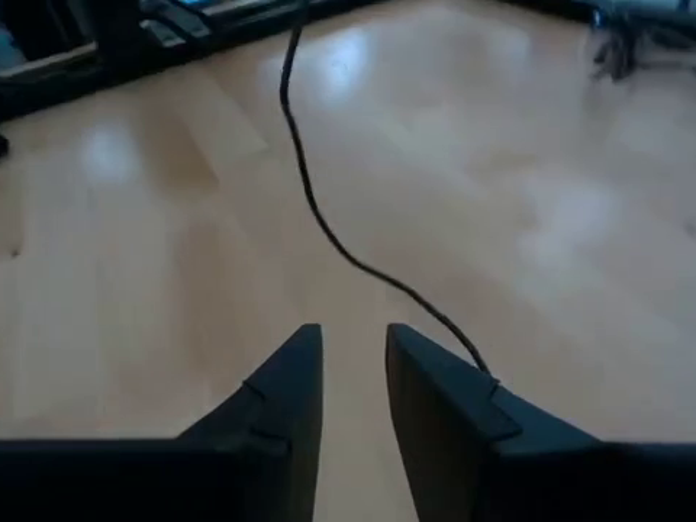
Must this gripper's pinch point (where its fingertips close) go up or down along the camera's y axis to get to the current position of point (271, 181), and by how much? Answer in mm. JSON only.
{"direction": "up", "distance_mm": 70}

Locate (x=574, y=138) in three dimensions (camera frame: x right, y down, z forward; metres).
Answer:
(0.136, -0.074, 0.296)

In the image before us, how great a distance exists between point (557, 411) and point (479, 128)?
202 mm

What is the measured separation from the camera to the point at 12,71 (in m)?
0.493

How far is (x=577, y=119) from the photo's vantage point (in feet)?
1.018

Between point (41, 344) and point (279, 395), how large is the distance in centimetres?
20.6

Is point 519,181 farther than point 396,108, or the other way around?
point 396,108

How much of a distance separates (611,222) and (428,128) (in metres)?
0.133

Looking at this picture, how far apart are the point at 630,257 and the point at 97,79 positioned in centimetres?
47.2

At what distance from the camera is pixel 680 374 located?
0.587 feet

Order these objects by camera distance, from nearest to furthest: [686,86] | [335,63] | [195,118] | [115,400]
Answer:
[115,400] < [686,86] < [195,118] < [335,63]

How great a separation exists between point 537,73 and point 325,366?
0.954 feet

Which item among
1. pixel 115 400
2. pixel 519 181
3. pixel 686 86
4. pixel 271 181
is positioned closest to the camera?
pixel 115 400

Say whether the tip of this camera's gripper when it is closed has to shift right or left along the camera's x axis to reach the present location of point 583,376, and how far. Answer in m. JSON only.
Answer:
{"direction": "right", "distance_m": 0.086}

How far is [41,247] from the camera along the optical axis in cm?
27.7

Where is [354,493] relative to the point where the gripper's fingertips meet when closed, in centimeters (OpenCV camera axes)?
(0.0, 5.9, 4.8)

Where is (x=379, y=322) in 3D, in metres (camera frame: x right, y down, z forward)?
(0.013, 0.027, 0.210)

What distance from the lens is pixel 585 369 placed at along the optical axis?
0.184m

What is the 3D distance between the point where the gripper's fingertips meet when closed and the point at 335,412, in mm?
81

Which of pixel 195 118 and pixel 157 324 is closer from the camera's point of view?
pixel 157 324

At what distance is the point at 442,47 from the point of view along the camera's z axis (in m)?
0.423

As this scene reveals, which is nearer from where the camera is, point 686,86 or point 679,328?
point 679,328

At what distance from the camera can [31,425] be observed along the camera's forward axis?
0.187 meters

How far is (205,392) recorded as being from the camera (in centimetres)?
19.2

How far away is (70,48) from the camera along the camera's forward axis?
0.756 meters

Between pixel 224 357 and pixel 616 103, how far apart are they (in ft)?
0.964

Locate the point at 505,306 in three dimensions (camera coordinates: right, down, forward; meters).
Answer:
(0.067, 0.020, 0.209)
